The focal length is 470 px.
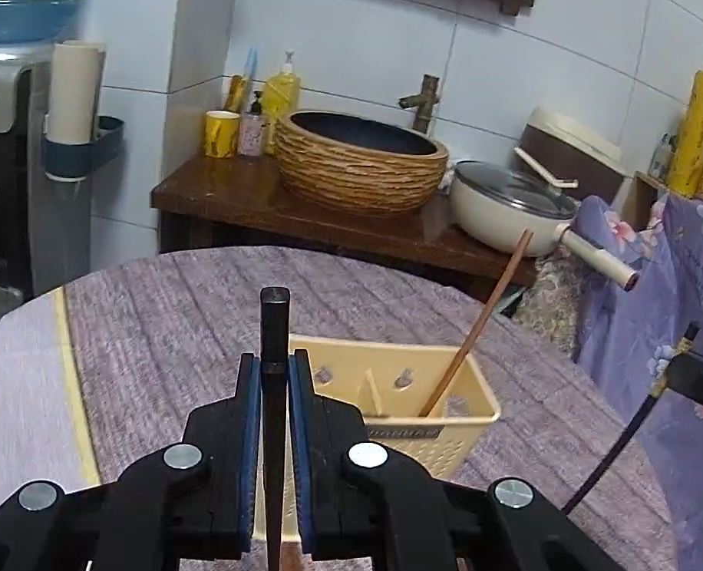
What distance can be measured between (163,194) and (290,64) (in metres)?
0.516

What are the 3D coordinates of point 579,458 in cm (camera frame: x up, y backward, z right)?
(-19.9, -47.2, 26.7)

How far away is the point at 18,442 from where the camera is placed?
30.9 centimetres

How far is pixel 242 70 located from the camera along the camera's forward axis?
3.709 ft

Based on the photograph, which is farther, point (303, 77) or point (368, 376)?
point (303, 77)

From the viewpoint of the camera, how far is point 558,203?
91.5 centimetres

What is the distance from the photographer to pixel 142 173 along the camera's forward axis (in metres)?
0.883

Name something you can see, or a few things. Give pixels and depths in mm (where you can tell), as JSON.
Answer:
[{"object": "black chopstick", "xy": [274, 449]}, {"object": "lidded pan", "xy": [514, 201], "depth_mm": 852}, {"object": "cream utensil basket", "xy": [434, 414]}, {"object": "woven basin", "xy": [360, 163], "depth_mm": 843}]

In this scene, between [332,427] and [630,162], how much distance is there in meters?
1.522

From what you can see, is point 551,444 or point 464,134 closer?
point 551,444

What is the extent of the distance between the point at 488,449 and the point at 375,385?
0.694 feet

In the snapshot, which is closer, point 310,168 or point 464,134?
point 310,168

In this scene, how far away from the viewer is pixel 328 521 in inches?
2.71

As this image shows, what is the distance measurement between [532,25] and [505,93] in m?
0.213

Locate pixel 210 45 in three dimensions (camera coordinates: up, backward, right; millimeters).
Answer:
(566, -972, -319)

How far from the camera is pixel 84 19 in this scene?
0.712 meters

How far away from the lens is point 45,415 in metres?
0.343

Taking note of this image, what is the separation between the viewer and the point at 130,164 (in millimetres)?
872
